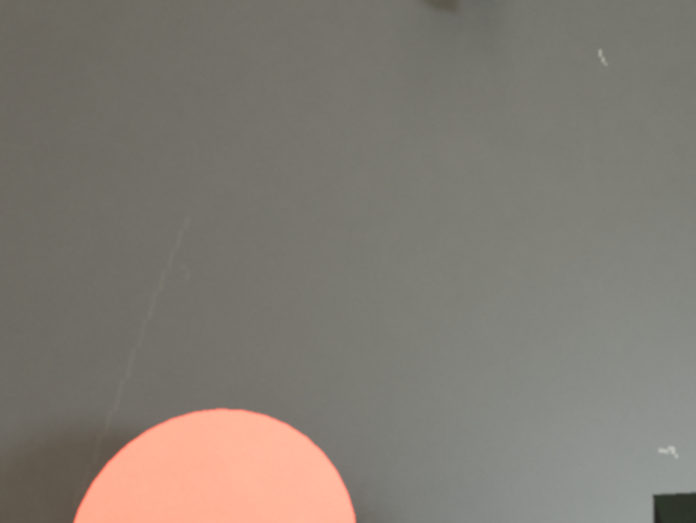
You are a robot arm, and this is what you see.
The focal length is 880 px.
Input: Which lies at the greater depth: the cylinder @ (214,516) or the surface at (130,334)?
Output: The surface at (130,334)
Input: Which lies at the greater depth: the surface at (650,141) or the surface at (502,520)?
Output: The surface at (650,141)
Input: Tell me how far into the scene the surface at (523,367) sits, measured from the camera.
Output: 16.6 centimetres
